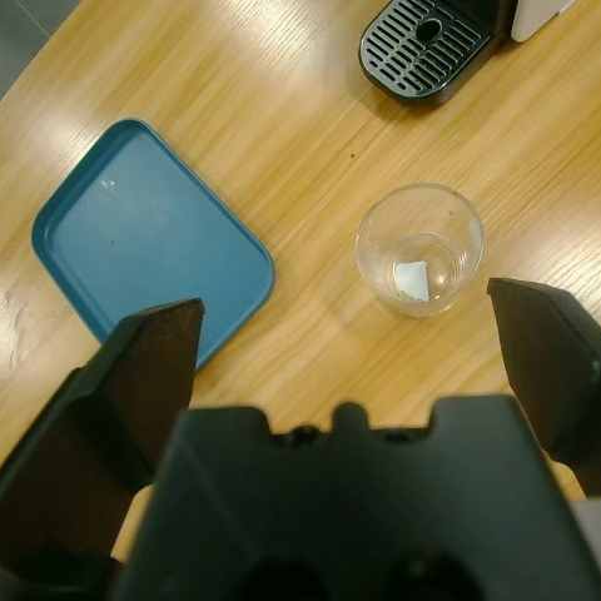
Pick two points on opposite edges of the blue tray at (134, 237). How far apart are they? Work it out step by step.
Physical span ≈ 17.4 cm
Edges: (81, 318), (212, 192)
Apparent span = sqrt((212 - 81)^2 + (318 - 192)^2) = 182 px
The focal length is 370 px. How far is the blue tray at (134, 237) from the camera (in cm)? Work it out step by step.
Depth = focal length * physical span / apparent span = 370 * 17.4 / 182 = 35.4 cm
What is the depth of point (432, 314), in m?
0.285
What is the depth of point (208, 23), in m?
0.355
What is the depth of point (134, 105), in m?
0.366
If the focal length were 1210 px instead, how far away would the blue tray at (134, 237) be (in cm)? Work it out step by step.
Depth = focal length * physical span / apparent span = 1210 * 17.4 / 182 = 115.7 cm
